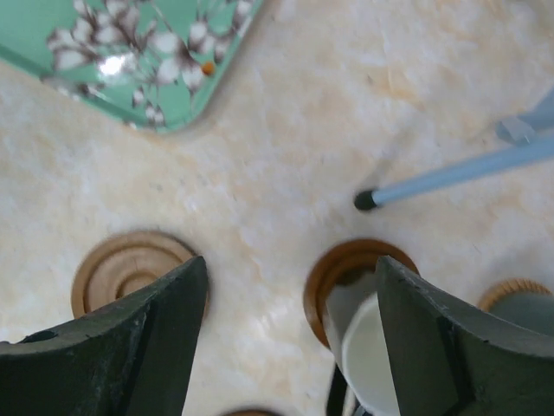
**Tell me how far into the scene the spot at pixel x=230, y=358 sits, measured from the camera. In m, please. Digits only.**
0.332

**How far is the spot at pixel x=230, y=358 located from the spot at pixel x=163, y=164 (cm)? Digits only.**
17.9

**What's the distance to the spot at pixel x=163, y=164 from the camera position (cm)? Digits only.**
32.4

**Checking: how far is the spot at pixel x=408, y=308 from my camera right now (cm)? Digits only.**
10.4

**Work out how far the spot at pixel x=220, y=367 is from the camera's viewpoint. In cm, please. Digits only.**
33.1

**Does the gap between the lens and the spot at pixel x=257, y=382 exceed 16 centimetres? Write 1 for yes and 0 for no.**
1

